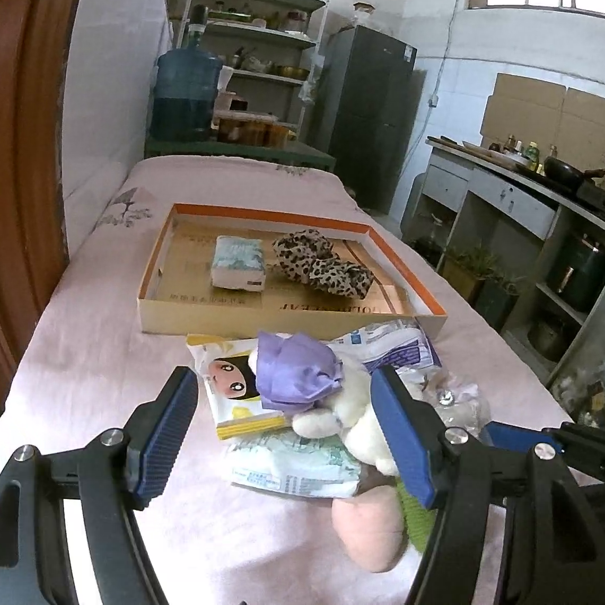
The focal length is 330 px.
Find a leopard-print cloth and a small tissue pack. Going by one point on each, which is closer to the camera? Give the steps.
Leopard-print cloth: at (322, 261), depth ≈ 34.6 cm
Small tissue pack: at (240, 263), depth ≈ 31.1 cm
Comparison: 31.1 < 34.6
Answer: small tissue pack
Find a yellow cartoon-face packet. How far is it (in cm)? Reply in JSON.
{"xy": [232, 388], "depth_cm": 19.7}
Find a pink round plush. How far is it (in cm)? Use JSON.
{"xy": [370, 531], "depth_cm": 12.2}
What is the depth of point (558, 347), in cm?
97.4
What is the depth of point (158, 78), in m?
1.000
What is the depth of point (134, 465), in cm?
6.4
